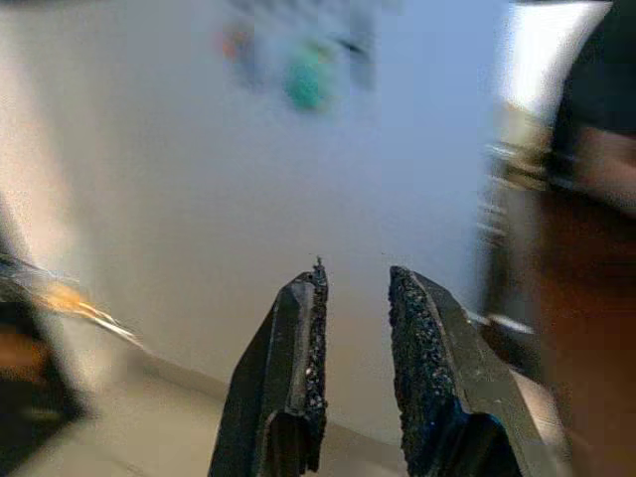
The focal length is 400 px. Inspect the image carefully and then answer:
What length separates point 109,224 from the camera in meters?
0.862

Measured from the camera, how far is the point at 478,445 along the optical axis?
6.7 cm

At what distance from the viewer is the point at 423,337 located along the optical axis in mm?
80

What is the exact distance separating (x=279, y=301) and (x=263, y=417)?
1.04 inches

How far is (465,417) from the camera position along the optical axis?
0.217 feet

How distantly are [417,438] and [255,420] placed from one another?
1.12 inches

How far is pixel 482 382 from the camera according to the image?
72 millimetres

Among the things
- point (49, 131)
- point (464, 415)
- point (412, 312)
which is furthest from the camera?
point (49, 131)

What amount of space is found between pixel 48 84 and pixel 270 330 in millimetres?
981

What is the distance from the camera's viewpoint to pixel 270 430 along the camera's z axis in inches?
2.59

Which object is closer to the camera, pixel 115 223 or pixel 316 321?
pixel 316 321

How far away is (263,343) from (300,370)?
0.034 feet

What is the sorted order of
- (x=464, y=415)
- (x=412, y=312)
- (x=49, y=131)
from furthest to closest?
(x=49, y=131)
(x=412, y=312)
(x=464, y=415)

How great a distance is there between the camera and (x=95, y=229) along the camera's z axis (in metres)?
0.888

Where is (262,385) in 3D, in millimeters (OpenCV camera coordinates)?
(-10, 27, 71)

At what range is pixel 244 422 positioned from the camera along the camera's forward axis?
6.7 cm

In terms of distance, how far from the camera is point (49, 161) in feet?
2.858

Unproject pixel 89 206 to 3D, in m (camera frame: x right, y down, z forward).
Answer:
(-0.487, -0.059, 0.855)

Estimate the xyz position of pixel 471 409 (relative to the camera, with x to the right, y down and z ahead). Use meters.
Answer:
(0.025, 0.029, 0.066)

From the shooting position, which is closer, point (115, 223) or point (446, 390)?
point (446, 390)
